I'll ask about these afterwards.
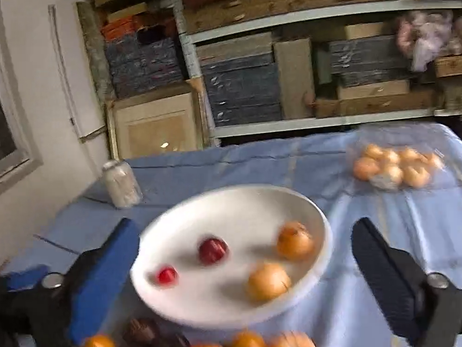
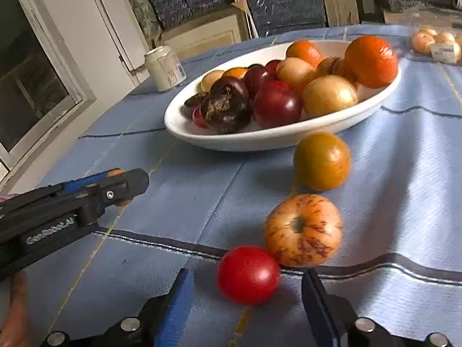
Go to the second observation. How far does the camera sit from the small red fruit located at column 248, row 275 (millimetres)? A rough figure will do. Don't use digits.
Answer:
one hundred seventeen millimetres
